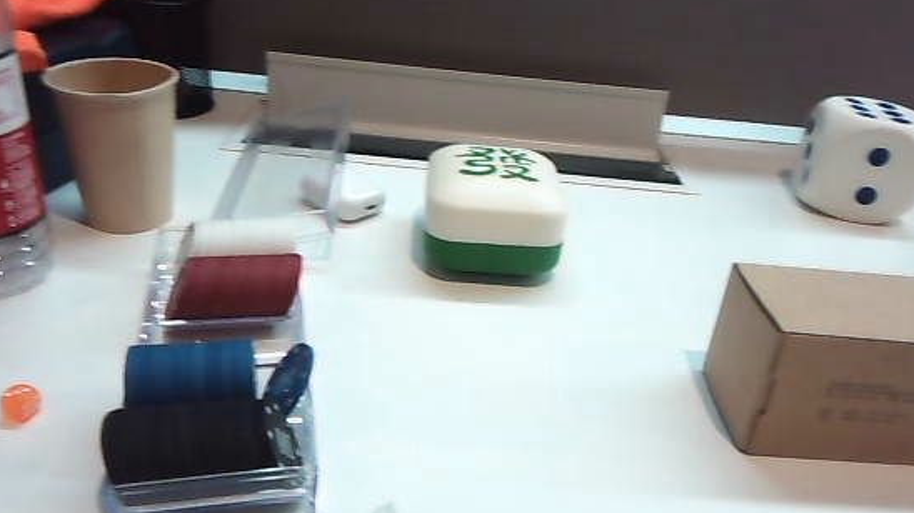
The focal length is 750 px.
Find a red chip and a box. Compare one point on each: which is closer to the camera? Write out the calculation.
Red chip: pixel (217, 287), depth ≈ 37.9 cm
Box: pixel (828, 363), depth ≈ 33.0 cm
Comparison: 33.0 < 37.9
Answer: box
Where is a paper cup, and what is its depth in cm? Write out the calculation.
Location: (112, 100)
Opposite edges: (110, 59), (110, 232)
Size in the image = 232 - 59 = 173 px
Actual size ≈ 10.9 cm
Depth = focal length * actual size / size in the image = 750 * 10.9 / 173 = 47.3 cm
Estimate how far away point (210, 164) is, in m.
0.59
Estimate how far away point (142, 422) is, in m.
0.28
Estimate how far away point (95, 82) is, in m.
0.47
